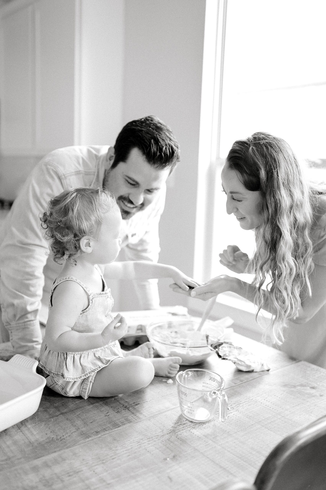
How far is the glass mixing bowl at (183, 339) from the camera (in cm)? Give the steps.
Edges: (149, 341), (207, 341)
Physical size ≈ 18.5 cm
Apparent size = 207 - 149 = 58 px
Focal length ≈ 440 px
Distance = focal length × physical size / apparent size = 440 × 18.5 / 58 = 140.3 cm
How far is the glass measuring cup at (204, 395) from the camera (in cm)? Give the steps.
Edges: (201, 369), (201, 422)
Physical size ≈ 12.5 cm
Apparent size = 422 - 369 = 53 px
Distance = focal length × physical size / apparent size = 440 × 12.5 / 53 = 103.8 cm
